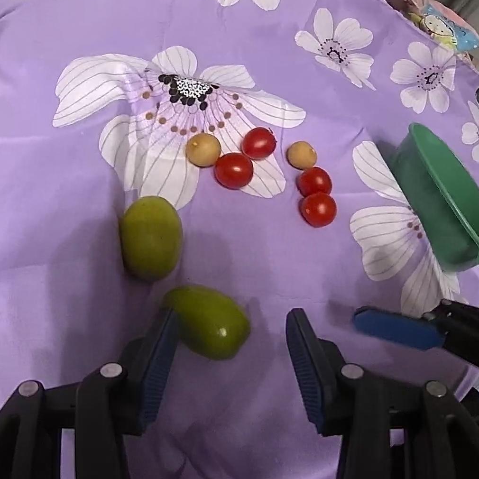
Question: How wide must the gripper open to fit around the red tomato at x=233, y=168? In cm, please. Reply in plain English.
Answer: roughly 2.9 cm

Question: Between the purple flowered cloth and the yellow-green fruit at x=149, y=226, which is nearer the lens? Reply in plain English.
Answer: The yellow-green fruit, by the look of it.

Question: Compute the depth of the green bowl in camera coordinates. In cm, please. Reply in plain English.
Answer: Looks like 22.3 cm.

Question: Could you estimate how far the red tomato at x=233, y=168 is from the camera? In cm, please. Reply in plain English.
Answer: 20.3 cm.

